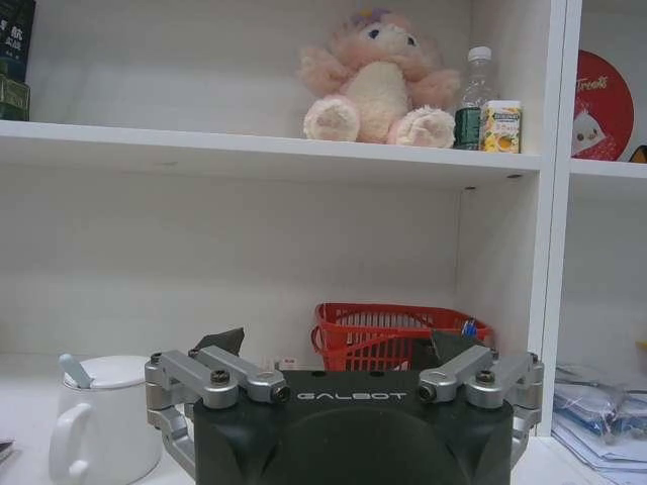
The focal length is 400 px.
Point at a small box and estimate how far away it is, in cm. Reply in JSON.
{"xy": [499, 136], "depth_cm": 51.8}
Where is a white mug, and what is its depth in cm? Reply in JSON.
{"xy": [104, 444], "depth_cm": 34.0}
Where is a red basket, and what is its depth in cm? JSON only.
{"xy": [356, 337], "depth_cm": 53.3}
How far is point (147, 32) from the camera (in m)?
0.679
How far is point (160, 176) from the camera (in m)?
0.688
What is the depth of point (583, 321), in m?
0.733
